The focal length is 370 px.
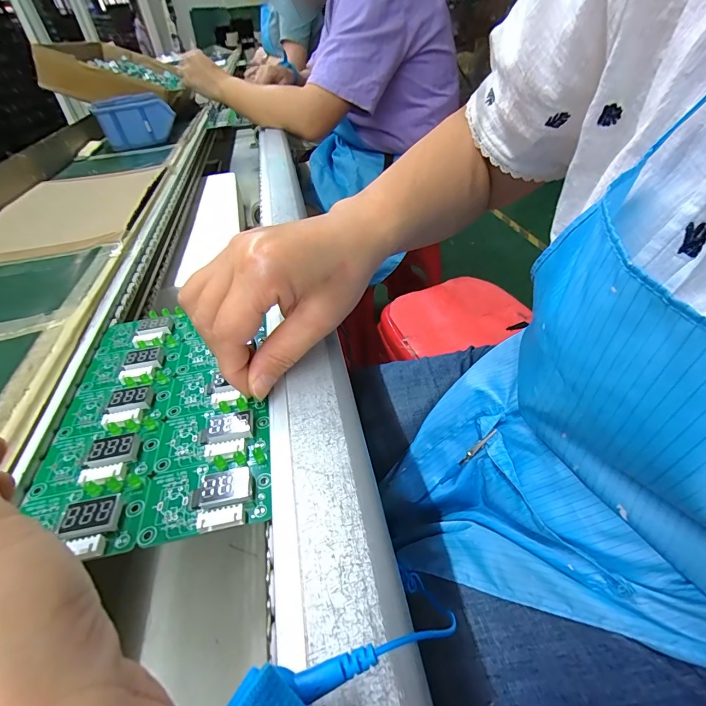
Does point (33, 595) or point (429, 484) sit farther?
point (429, 484)

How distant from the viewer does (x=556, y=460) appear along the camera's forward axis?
271 millimetres

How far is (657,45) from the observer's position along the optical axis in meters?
0.180

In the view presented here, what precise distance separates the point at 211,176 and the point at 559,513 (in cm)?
80.0

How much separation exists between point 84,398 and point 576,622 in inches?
14.36

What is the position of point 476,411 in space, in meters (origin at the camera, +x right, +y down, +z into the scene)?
(0.121, 0.057, 0.359)

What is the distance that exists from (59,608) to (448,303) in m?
0.797

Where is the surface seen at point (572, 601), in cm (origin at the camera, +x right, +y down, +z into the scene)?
(15.4, 17.5, 25.7)

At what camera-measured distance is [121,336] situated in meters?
0.282

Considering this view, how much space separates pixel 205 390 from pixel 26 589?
0.542ft

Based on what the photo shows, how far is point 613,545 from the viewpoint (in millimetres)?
245

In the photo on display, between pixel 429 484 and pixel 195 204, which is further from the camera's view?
pixel 195 204

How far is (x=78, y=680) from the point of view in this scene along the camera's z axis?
66 millimetres

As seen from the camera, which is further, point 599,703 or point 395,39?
point 395,39

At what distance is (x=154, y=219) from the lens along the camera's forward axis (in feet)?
1.493

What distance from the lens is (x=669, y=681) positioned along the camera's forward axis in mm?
237

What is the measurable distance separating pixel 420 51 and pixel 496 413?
75.7 centimetres

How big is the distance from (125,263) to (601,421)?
426 mm

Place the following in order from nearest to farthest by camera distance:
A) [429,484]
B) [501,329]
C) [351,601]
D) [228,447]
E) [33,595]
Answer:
[33,595] → [351,601] → [228,447] → [429,484] → [501,329]

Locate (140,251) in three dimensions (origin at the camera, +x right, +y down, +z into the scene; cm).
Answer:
(-22.6, -10.8, 38.9)

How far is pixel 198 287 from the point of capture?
20.7cm

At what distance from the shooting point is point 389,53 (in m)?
0.680

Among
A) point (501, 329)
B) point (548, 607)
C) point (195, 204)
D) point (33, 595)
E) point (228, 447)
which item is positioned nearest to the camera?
point (33, 595)
